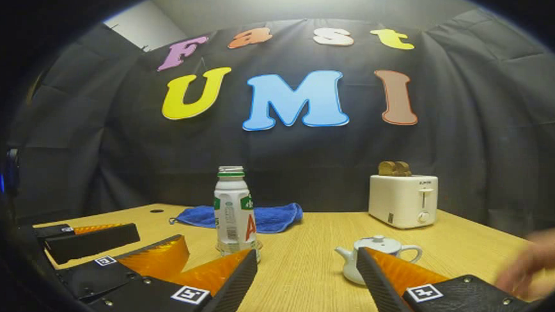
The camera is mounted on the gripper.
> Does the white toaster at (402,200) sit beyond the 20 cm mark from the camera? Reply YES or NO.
YES.
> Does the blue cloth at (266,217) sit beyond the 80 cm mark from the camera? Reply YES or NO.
NO.
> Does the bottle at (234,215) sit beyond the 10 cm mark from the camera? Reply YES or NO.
YES.
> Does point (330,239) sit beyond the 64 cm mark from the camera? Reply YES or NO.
NO.
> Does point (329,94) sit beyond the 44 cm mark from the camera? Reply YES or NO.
YES.
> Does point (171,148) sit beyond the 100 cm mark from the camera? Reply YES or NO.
NO.
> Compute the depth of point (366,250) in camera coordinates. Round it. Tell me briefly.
About 12 cm from the camera.
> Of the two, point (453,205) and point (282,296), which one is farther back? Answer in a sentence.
That would be point (453,205).
